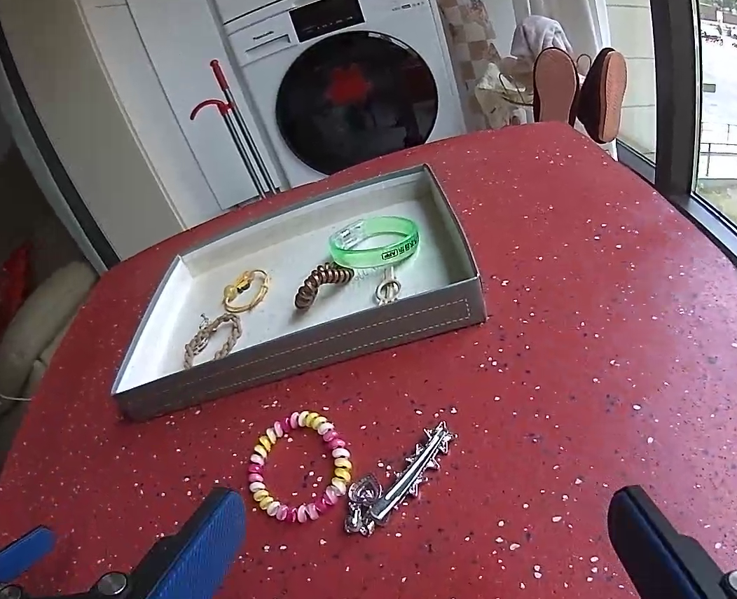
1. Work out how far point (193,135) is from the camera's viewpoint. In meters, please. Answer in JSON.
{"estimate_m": 1.274}
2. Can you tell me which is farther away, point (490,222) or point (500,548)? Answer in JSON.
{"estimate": "point (490,222)"}
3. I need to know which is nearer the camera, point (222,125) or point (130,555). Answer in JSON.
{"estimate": "point (130,555)"}
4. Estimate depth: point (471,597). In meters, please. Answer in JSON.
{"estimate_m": 0.147}
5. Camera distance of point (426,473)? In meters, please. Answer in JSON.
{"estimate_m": 0.203}
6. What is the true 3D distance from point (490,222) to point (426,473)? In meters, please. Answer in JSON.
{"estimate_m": 0.235}
